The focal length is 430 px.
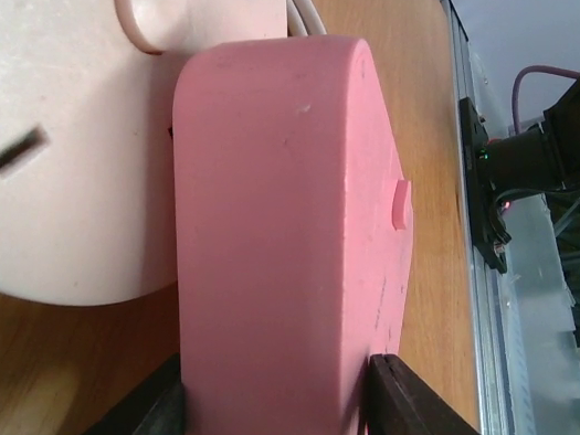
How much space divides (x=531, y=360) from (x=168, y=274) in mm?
458

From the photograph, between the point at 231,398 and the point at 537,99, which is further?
the point at 537,99

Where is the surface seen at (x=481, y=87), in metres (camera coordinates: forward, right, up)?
(0.625, 0.274, 0.186)

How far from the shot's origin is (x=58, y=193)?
0.059m

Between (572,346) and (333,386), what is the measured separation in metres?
0.794

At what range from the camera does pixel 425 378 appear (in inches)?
9.10

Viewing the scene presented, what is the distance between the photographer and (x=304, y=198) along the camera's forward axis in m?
0.063

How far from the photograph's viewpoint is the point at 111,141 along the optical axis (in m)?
0.066

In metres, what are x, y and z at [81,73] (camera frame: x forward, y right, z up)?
(0.060, -0.029, 0.020)

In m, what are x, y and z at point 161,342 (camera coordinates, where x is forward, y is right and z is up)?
(0.109, -0.033, -0.032)

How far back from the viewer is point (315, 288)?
64mm

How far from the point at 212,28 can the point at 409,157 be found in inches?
9.43

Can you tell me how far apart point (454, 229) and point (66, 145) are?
1.101 ft

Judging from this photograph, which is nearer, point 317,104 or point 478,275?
point 317,104

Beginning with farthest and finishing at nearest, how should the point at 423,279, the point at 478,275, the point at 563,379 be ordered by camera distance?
the point at 563,379, the point at 478,275, the point at 423,279

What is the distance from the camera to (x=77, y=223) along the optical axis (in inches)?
2.45

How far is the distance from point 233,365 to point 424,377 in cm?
19.3

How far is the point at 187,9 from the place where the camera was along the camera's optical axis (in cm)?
7.6

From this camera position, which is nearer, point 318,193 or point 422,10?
point 318,193

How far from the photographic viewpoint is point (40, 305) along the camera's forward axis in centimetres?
8.8

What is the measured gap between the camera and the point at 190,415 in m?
0.065

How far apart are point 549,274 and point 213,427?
2.494 ft

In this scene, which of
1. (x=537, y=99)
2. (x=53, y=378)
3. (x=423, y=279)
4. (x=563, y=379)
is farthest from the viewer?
(x=537, y=99)
